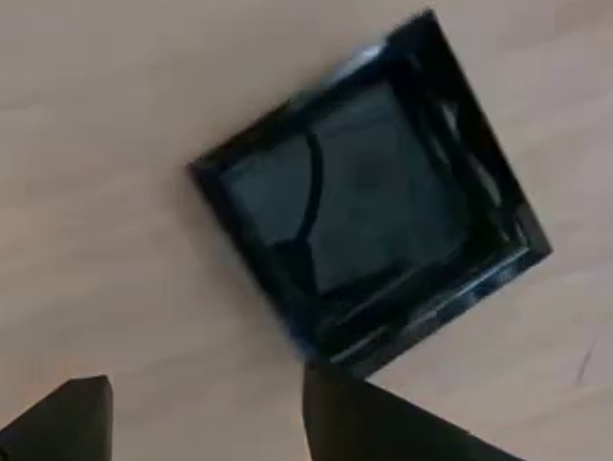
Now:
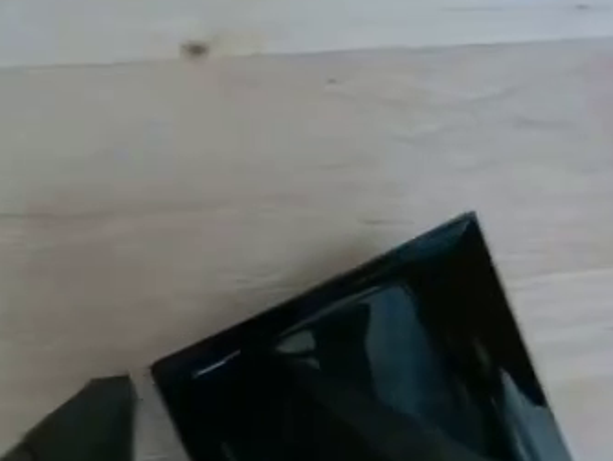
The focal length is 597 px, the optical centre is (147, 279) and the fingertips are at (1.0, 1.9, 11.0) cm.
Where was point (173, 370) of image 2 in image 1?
[207, 168]
